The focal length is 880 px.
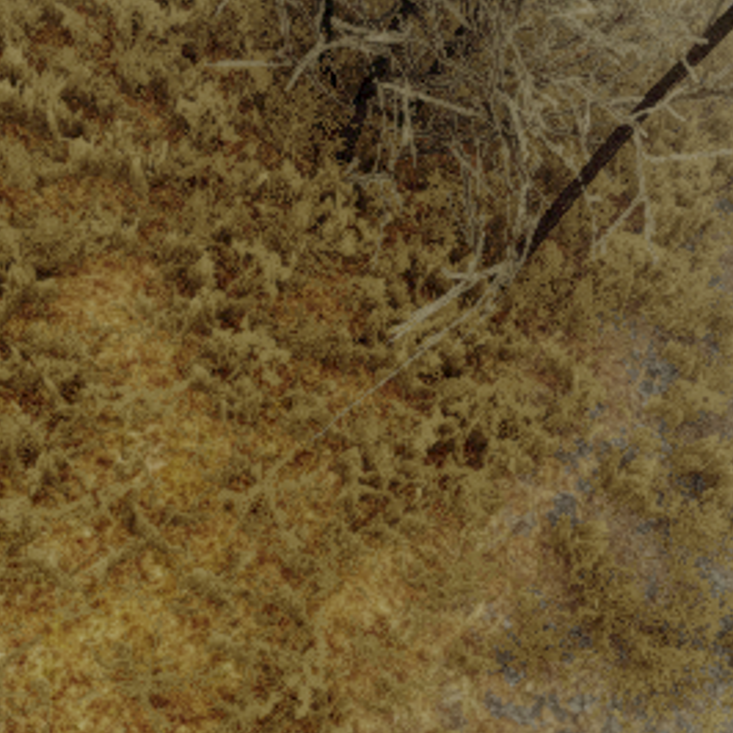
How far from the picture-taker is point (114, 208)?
6.61m

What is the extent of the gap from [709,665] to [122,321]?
485 centimetres

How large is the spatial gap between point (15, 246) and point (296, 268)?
181 centimetres

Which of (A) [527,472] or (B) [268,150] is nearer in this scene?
(A) [527,472]

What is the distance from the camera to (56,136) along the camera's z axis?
644cm

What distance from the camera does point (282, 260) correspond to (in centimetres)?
671

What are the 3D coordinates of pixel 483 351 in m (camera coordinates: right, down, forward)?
(0.97, -0.12, 6.99)

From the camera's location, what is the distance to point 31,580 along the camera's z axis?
5.44 metres

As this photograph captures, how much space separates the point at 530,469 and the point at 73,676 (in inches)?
125

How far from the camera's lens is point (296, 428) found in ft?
20.3

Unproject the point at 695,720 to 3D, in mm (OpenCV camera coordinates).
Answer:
(2374, 2551, 6037)

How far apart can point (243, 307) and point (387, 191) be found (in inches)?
73.4

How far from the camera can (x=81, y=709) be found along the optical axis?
17.2 feet

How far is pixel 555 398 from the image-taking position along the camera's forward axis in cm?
670

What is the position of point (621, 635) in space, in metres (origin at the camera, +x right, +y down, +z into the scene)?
(1.76, 1.84, 5.85)

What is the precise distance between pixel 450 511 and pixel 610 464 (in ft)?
4.27

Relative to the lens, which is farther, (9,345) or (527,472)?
(527,472)

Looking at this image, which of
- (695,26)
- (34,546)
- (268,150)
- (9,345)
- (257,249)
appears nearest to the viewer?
(34,546)

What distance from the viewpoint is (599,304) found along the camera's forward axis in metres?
7.14

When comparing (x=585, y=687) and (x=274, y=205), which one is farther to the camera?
(x=274, y=205)

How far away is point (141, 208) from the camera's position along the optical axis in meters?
6.67

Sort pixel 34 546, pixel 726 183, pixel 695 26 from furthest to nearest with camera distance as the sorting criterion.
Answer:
pixel 695 26 > pixel 726 183 > pixel 34 546

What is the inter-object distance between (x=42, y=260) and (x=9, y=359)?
2.37 feet
